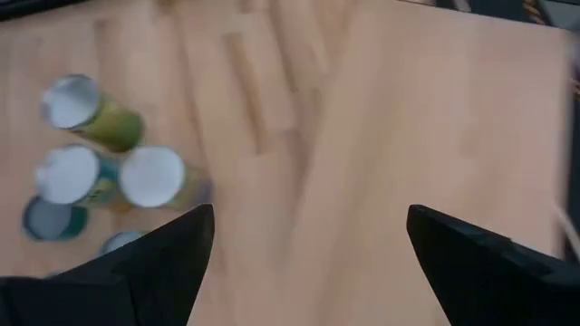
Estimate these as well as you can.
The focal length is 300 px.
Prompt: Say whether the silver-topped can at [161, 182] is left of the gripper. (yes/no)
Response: yes

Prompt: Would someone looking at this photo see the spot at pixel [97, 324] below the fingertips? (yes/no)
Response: Yes.

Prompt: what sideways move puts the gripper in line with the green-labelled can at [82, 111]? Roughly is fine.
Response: 243 millimetres left, more or less.

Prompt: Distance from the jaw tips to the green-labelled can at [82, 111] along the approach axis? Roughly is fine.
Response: 231 millimetres from the fingertips.

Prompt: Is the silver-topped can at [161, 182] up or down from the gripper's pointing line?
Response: Shift down.

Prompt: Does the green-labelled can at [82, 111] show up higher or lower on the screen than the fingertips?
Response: The green-labelled can at [82, 111] is higher in the frame.

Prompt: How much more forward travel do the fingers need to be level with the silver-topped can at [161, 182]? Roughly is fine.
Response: 182 millimetres.

